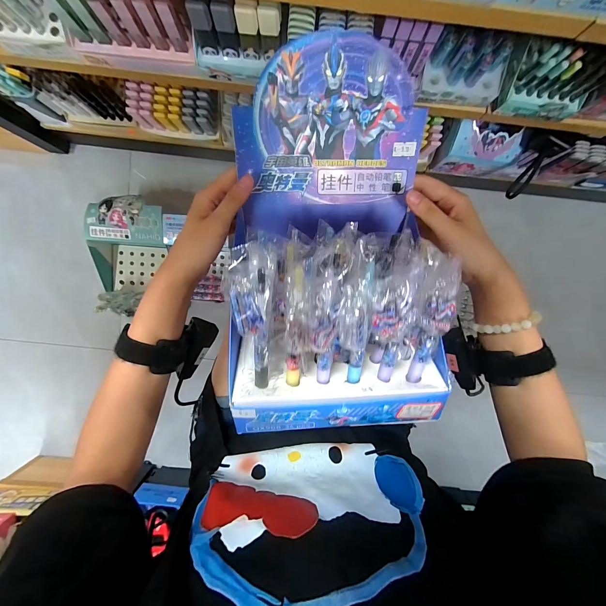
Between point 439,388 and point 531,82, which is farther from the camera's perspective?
point 531,82

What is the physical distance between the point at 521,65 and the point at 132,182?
0.871 metres

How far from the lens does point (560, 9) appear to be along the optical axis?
12.23 inches

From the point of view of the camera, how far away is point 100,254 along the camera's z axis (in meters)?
0.708

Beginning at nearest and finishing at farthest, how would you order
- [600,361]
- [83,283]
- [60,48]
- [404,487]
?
1. [404,487]
2. [60,48]
3. [83,283]
4. [600,361]

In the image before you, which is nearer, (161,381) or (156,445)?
(161,381)

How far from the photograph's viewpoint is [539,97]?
1.509ft

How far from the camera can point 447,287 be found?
0.696ft

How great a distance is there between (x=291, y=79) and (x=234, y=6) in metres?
0.224

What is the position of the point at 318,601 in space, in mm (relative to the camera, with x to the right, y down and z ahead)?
(10, 183, 178)

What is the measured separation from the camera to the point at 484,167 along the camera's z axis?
2.164ft

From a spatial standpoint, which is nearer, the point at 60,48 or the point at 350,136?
the point at 350,136

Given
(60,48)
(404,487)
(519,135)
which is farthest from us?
(519,135)

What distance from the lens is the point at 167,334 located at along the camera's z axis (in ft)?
0.958

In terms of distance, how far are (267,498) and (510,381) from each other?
26.1 centimetres

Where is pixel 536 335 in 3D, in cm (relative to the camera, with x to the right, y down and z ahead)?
(22.7, 3.2, 28.3)

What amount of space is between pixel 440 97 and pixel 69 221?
36.06 inches

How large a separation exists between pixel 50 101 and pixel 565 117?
3.134ft

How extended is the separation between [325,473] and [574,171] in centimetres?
84.7

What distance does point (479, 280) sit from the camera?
11.53 inches

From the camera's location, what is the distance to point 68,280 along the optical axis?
2.637ft

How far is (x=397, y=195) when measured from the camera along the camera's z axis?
308 mm

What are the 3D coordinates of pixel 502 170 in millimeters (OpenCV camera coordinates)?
(466, -309, 679)
